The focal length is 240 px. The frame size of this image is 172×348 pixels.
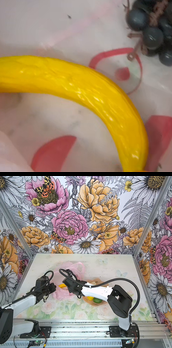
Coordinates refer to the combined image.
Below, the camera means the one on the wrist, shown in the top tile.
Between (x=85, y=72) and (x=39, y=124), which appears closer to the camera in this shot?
(x=85, y=72)

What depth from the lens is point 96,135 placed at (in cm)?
21.0

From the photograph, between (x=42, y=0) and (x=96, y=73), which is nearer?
(x=96, y=73)

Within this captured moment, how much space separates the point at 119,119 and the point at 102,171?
4.7cm

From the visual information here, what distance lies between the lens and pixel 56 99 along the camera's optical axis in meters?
0.224

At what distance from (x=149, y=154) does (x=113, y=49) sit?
0.095 m

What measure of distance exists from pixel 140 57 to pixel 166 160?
0.300 feet

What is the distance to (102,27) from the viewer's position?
9.07 inches

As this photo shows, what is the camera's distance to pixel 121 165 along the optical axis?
20.0cm

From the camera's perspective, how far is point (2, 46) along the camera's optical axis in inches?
9.62

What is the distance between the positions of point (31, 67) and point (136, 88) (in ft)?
0.291

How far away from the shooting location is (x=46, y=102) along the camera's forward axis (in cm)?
22.5

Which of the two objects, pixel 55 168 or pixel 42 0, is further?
pixel 42 0

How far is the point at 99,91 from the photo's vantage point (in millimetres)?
192

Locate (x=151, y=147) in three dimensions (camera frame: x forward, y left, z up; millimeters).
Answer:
(198, -57, -50)

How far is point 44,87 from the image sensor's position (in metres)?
0.204

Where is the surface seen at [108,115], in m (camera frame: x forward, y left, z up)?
(0.188, -0.019, -0.022)

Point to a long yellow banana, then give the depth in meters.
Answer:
(69, 84), 0.198 meters
